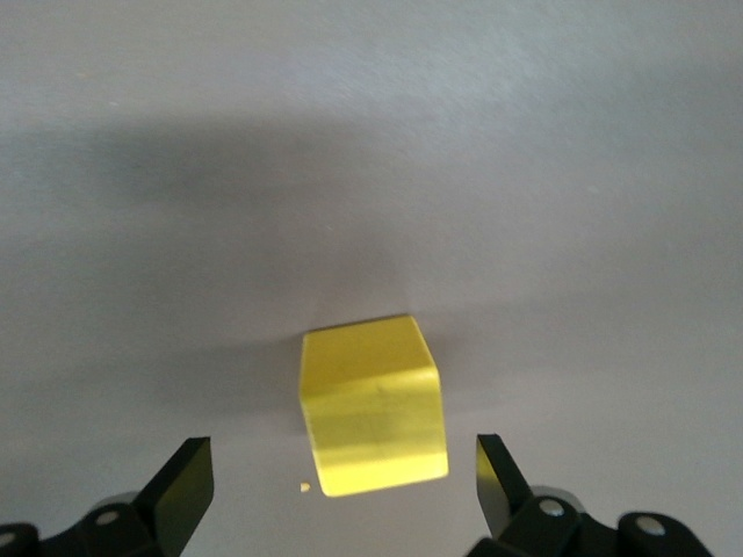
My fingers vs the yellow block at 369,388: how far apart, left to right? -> right: 0.9 centimetres
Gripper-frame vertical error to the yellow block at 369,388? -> up: 2.3 centimetres
